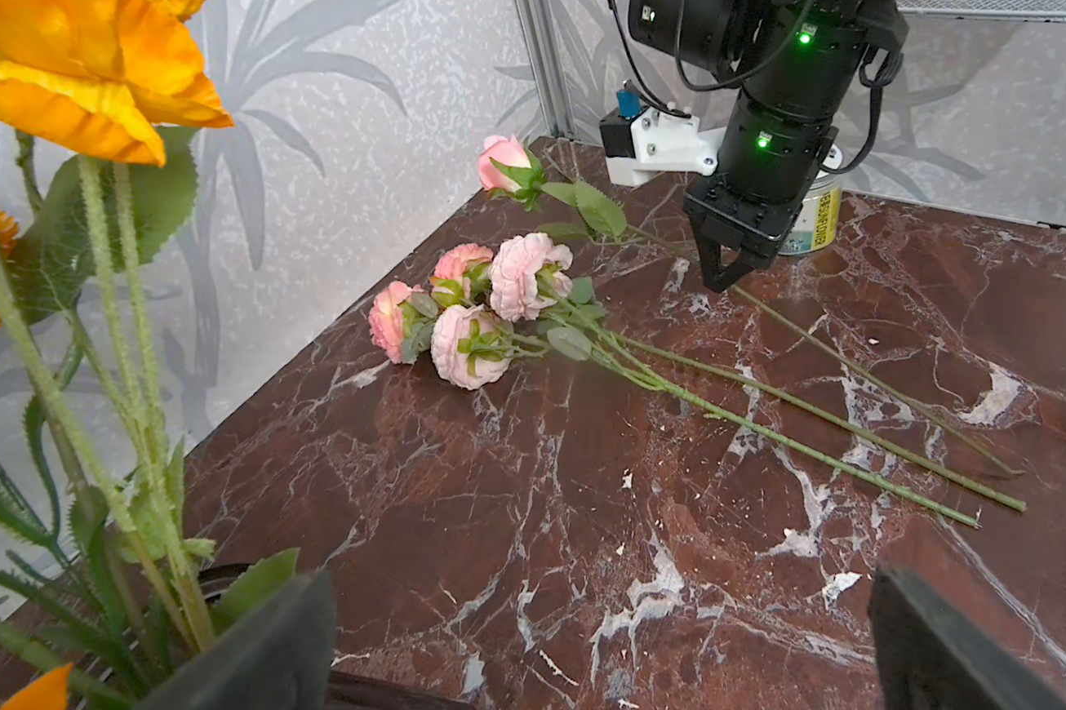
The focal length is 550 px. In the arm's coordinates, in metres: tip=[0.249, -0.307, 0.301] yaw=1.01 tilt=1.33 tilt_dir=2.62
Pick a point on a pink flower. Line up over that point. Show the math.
Pink flower: at (531, 259)
Going straight down, the gripper lands: below the picture
Gap right in the picture ≈ -0.091 m
Gap up in the picture ≈ 0.333 m
Picture right, in the arm's axes = (cos(yaw), sin(yaw)) = (cos(1.01), sin(1.01)) = (0.532, 0.847)
Picture up, in the arm's axes = (-sin(yaw), cos(yaw)) = (-0.847, 0.532)
Move = gap right × picture right + gap up × picture up = -0.091 × (0.532, 0.847) + 0.333 × (-0.847, 0.532) = (-0.330, 0.100) m
Target = tip + move = (0.249, -0.307) + (-0.330, 0.100) = (-0.081, -0.207) m
Distance to move = √((-0.330)² + 0.100²) = 0.345 m
Lined up to begin with (within 0.02 m)? 0.345 ≥ 0.02, so no
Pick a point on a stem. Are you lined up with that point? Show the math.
Stem: at (721, 371)
Going straight down, the gripper lands: below the picture
Gap right in the picture ≈ 0.058 m
Gap up in the picture ≈ 0.280 m
Picture right, in the arm's axes = (cos(yaw), sin(yaw)) = (cos(1.01), sin(1.01)) = (0.532, 0.847)
Picture up, in the arm's axes = (-sin(yaw), cos(yaw)) = (-0.847, 0.532)
Move = gap right × picture right + gap up × picture up = 0.058 × (0.532, 0.847) + 0.280 × (-0.847, 0.532) = (-0.206, 0.198) m
Target = tip + move = (0.249, -0.307) + (-0.206, 0.198) = (0.043, -0.109) m
Distance to move = √((-0.206)² + 0.198²) = 0.286 m
Lined up (within 0.02 m)? 0.286 ≥ 0.02, so no
